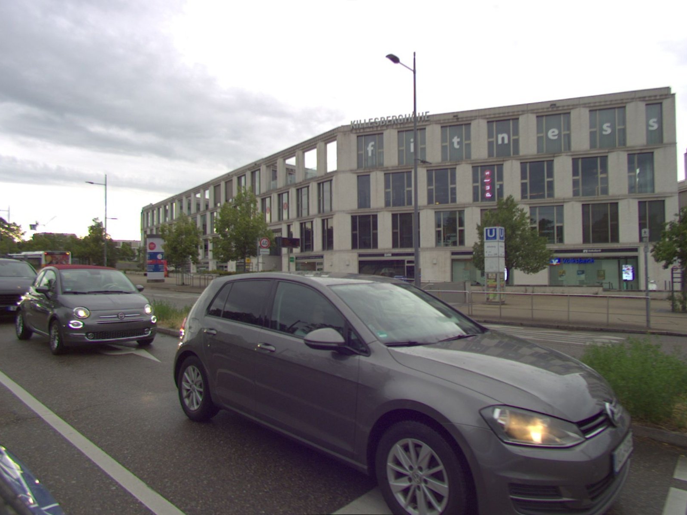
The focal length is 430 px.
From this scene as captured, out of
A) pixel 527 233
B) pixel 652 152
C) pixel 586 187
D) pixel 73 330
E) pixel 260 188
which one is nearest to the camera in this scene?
pixel 73 330

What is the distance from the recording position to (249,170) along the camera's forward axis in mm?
58661

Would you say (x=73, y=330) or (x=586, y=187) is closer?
(x=73, y=330)

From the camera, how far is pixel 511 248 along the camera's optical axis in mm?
27482

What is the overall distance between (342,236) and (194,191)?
42.0 metres

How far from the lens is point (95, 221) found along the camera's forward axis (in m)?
48.9

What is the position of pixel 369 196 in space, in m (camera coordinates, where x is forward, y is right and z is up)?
(46.16, 2.86, 6.36)

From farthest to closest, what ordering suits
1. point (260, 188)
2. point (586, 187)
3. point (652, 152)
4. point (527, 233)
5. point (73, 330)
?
point (260, 188) → point (586, 187) → point (652, 152) → point (527, 233) → point (73, 330)

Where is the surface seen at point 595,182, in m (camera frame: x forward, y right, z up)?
(44.59, 26.70, 7.73)

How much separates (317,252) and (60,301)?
39.0 metres

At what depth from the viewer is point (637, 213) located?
34.8 m

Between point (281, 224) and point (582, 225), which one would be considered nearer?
point (582, 225)

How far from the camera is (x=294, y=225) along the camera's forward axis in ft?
163

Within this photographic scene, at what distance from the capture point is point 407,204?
137ft

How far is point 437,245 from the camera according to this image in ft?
134

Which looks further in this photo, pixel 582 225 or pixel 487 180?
pixel 487 180

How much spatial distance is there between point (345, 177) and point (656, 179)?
27073 millimetres

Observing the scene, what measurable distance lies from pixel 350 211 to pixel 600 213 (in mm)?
22369

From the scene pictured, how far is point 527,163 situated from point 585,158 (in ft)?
15.3

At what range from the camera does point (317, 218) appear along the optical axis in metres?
46.2

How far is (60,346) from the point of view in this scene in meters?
7.13

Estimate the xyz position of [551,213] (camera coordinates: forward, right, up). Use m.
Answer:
(38.27, 18.81, 3.90)

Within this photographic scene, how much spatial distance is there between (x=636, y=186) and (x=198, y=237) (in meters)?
36.1
